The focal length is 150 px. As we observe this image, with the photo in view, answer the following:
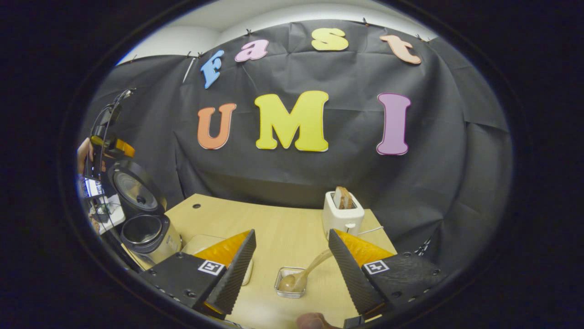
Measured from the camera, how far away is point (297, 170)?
67.8 centimetres

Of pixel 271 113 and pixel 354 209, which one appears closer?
pixel 354 209

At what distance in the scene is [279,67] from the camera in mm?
560

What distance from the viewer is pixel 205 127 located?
798mm

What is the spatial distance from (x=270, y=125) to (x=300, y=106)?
0.171m

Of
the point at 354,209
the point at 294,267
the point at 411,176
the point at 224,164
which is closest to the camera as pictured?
the point at 294,267

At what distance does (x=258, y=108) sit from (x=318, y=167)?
44.2cm

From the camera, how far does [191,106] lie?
31.52 inches

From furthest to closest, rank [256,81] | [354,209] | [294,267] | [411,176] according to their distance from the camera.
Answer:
[256,81] → [411,176] → [354,209] → [294,267]

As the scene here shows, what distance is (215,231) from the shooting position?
0.562 meters

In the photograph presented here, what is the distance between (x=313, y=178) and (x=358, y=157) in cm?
22.5

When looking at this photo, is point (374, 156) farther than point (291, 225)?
No

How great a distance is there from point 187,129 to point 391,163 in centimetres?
124.9

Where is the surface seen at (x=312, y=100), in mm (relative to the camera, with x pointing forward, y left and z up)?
(562, -100, 382)

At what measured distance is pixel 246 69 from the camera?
2.009 feet

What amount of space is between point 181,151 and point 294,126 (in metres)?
0.889

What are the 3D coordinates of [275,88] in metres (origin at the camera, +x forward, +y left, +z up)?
(0.601, 0.067, 0.492)

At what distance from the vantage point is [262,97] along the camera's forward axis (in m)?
0.631

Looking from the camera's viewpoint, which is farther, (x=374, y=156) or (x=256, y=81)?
(x=256, y=81)

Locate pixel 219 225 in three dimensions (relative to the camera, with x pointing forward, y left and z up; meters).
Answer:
(0.606, 0.324, -0.249)

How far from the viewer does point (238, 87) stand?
67.6 cm

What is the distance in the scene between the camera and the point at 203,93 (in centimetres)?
76.0

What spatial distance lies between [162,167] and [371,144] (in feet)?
4.592
